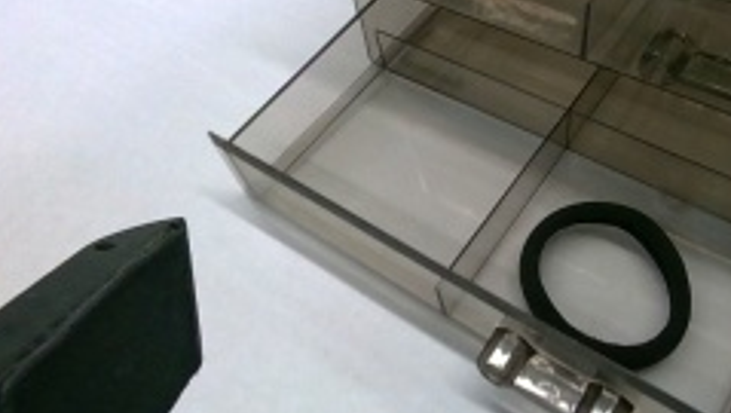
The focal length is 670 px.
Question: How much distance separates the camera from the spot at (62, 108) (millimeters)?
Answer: Maybe 260 millimeters.

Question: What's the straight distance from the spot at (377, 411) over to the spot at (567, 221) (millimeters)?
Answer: Straight line: 72 millimeters.

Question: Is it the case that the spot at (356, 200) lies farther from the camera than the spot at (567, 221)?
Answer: yes

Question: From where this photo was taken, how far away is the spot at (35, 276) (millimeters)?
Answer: That's 216 millimeters.

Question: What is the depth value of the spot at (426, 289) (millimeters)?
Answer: Looks like 171 millimeters.

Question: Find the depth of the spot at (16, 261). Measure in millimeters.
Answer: It's 221 millimeters away.

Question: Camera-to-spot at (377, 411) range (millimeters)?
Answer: Depth: 169 millimeters.

